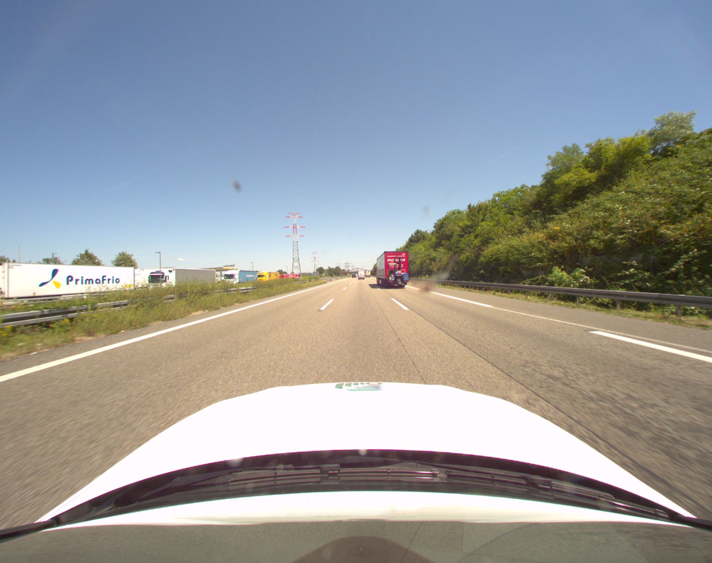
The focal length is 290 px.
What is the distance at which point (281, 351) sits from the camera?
233 inches

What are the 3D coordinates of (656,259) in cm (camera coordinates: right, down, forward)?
(1249, -92, 1219)

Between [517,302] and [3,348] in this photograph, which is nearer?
[3,348]

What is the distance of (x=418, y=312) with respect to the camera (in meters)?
11.5

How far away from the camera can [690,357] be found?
16.7 feet

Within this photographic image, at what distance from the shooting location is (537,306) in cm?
1259

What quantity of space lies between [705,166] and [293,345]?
18.8m

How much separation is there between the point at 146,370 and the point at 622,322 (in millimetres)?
11848

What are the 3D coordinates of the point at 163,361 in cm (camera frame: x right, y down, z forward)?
(-349, 142, 533)

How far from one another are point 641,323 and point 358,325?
7990 millimetres

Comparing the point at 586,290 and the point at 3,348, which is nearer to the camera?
the point at 3,348

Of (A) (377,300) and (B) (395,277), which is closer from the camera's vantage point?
(A) (377,300)

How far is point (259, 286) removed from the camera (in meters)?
23.0

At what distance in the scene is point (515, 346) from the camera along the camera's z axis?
19.8 feet

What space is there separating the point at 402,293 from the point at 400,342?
16.2 meters

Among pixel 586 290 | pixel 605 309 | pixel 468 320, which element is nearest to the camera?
pixel 468 320

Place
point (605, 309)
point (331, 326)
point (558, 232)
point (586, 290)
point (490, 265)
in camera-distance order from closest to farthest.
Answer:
point (331, 326)
point (605, 309)
point (586, 290)
point (558, 232)
point (490, 265)

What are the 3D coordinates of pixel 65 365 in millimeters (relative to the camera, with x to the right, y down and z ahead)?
(-5139, 1452, 5203)

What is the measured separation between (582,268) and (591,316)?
8.35 m

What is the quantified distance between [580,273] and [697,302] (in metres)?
6.87

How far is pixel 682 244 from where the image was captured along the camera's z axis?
1129cm

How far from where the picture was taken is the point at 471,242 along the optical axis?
34.9 m

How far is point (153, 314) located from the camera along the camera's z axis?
10511 mm
